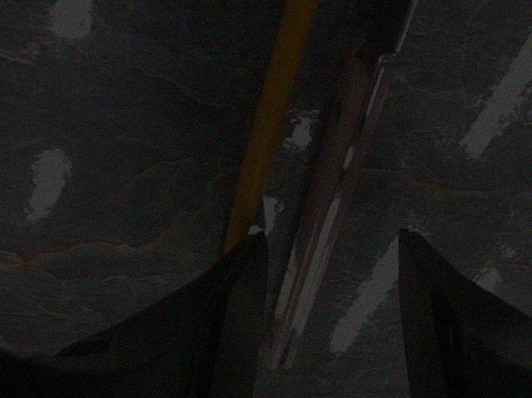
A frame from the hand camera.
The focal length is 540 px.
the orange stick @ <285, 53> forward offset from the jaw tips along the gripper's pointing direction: 1 cm
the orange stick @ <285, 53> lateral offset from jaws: 1 cm to the left
